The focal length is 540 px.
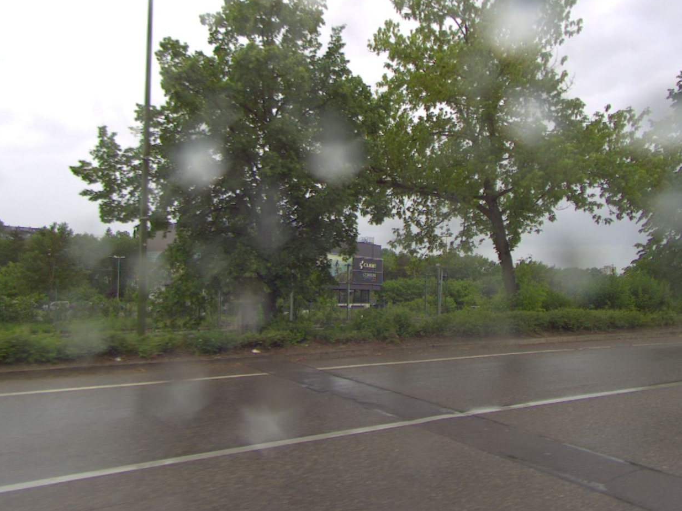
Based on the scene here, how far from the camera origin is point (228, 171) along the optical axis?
10.9 m

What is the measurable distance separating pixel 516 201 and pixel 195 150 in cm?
934

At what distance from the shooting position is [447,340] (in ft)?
39.2

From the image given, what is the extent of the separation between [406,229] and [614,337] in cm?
752

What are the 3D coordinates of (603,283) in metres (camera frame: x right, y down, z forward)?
(7.83, 0.83, 16.94)

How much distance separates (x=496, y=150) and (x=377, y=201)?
353cm

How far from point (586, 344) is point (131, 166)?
35.1 feet

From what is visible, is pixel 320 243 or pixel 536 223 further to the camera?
pixel 536 223

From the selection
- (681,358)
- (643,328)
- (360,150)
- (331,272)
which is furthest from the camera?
(643,328)

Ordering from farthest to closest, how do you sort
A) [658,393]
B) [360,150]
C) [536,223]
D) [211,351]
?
[536,223], [360,150], [211,351], [658,393]

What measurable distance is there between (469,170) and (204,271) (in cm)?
709

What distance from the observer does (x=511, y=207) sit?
1613 centimetres

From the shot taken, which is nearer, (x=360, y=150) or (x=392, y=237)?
(x=360, y=150)

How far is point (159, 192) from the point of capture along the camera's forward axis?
11.8 meters

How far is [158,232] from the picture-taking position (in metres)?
11.5

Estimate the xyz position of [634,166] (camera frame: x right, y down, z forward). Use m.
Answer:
(6.83, -2.00, 13.36)

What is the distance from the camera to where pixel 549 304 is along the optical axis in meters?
15.7

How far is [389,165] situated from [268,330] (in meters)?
7.64

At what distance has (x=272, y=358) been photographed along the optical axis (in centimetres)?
939

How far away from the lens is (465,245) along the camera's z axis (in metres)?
18.7

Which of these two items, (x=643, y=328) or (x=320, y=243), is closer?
(x=320, y=243)

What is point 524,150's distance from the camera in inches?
555

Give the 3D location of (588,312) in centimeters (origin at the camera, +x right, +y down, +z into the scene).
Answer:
(666, 149, 1523)
